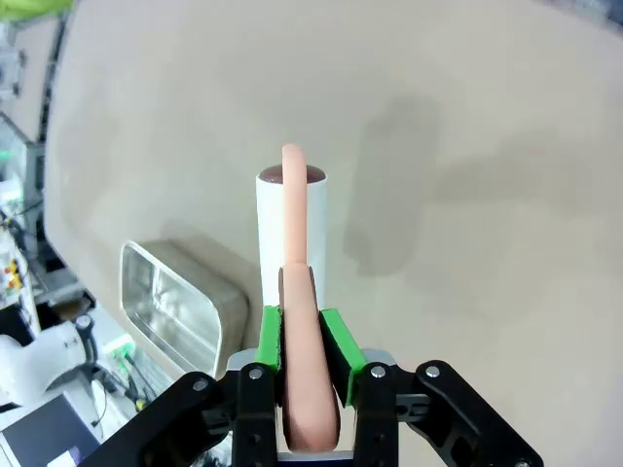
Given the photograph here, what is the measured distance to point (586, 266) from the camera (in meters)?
0.207

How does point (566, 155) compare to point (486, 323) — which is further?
point (486, 323)

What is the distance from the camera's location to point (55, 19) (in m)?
1.098

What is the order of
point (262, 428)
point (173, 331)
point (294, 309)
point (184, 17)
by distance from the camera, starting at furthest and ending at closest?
point (173, 331) → point (184, 17) → point (294, 309) → point (262, 428)

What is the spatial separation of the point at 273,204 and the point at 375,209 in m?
0.122

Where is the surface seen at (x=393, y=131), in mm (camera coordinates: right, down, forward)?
(64, -86, 267)

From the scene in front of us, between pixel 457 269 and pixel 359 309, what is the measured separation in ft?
0.317

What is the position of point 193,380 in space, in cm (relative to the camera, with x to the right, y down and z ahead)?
(-3.7, 4.4, 10.0)

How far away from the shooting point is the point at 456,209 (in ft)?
0.833

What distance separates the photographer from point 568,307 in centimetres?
21.9

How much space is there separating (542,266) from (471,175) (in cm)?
8.8

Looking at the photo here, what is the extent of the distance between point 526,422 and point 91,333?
874 millimetres

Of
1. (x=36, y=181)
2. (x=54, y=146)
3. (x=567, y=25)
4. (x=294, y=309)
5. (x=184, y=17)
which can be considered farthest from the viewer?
(x=36, y=181)

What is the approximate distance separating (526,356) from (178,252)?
39.3 centimetres

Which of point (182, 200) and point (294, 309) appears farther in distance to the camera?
point (182, 200)

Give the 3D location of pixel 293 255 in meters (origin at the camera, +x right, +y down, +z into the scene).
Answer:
(-0.009, 0.008, 0.172)

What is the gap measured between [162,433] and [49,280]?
2581 mm

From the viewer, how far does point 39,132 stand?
126.4 cm

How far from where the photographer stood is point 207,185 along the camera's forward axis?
0.379 meters

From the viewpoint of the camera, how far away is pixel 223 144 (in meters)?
0.357

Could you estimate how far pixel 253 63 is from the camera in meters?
0.320

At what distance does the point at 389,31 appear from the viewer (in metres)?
0.250
